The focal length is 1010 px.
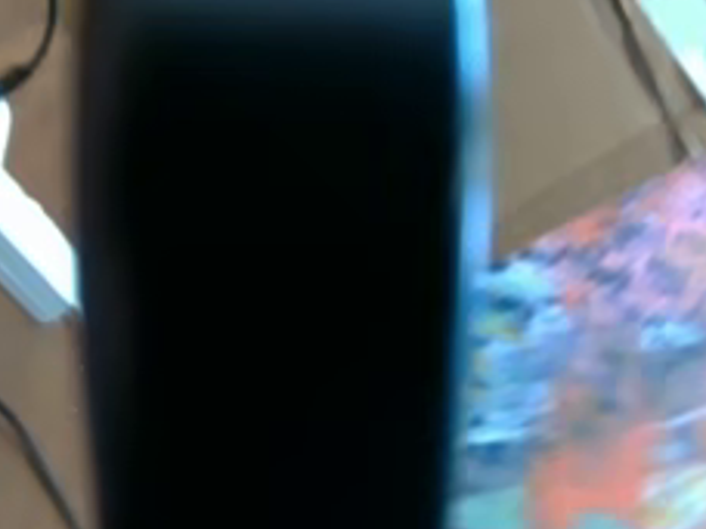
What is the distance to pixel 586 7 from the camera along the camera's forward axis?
3.141 ft

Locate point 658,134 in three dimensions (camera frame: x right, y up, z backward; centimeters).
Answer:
(29.9, 12.8, -102.3)

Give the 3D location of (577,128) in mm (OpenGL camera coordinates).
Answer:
(216, 133, -1007)

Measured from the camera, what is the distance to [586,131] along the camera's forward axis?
3.313 ft

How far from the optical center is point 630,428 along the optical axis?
1.189m

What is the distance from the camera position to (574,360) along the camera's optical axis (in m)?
1.139

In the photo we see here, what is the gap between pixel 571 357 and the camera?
1.137 metres

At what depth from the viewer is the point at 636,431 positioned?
1.192 meters

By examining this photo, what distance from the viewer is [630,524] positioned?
125.1 centimetres

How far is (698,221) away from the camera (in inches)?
42.48

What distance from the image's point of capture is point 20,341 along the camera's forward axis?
52.7 cm
